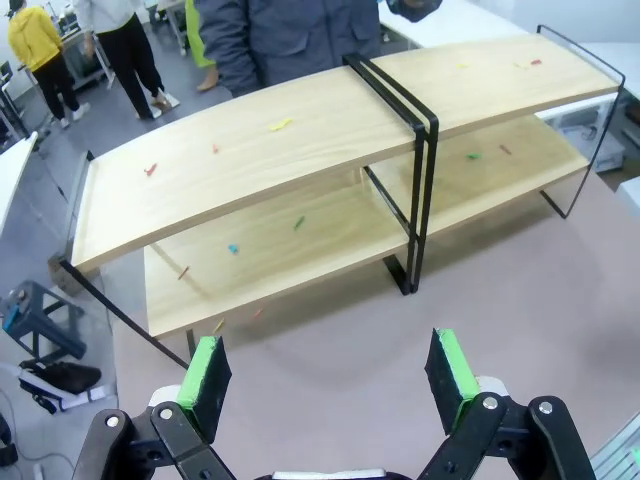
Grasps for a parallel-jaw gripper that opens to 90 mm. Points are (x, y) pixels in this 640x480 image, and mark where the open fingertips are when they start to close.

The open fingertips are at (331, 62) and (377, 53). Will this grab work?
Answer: No

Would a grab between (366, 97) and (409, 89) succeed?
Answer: Yes

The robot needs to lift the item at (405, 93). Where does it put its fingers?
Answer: [[363, 103], [414, 86]]

